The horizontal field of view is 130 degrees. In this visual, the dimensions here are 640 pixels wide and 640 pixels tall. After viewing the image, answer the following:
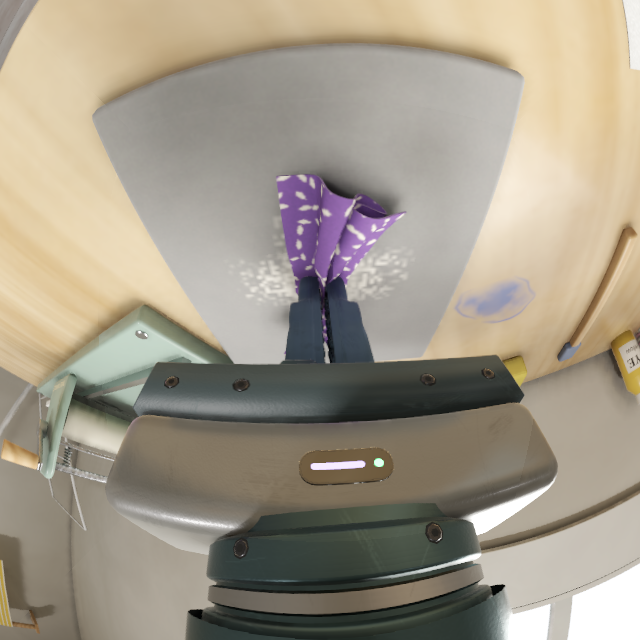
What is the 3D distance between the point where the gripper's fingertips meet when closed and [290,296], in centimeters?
2.2

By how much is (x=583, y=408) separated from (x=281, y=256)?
0.544 metres

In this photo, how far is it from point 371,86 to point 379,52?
0.55 inches

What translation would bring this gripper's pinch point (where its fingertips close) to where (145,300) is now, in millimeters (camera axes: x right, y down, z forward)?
(-135, 2, 25)

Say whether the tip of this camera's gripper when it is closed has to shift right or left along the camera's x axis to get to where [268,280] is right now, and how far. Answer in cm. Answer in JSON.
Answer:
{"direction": "left", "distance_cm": 3.1}

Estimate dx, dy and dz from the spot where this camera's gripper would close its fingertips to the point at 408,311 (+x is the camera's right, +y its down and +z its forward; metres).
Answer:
(0.061, 0.011, 0.028)

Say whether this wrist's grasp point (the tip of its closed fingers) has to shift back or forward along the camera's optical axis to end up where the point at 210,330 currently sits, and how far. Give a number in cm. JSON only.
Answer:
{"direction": "forward", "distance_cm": 4.3}

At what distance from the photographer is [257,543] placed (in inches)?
1.37

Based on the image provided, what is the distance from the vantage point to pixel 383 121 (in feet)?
0.283

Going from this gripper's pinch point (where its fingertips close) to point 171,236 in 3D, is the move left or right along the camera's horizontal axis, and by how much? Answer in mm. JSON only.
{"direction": "left", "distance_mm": 78}

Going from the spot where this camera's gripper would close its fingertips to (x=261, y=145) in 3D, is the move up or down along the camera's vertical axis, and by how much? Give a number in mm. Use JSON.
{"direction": "up", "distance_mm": 52}

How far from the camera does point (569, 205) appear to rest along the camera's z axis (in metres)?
0.119

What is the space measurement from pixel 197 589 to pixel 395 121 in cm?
92.9

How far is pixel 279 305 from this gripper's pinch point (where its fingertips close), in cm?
3.3

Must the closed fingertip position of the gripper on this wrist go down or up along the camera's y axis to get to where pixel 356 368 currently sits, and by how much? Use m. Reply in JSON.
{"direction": "down", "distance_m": 0.030}

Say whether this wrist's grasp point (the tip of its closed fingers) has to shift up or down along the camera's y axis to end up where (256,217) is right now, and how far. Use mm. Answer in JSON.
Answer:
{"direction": "up", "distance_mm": 31}

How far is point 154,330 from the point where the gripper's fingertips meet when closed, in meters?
0.133

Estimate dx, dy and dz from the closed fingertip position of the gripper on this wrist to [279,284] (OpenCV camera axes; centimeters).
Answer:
(-2.5, -0.4, 0.1)

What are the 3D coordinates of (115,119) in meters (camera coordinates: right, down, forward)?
(-0.083, -0.081, 0.072)

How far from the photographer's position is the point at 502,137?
0.085m
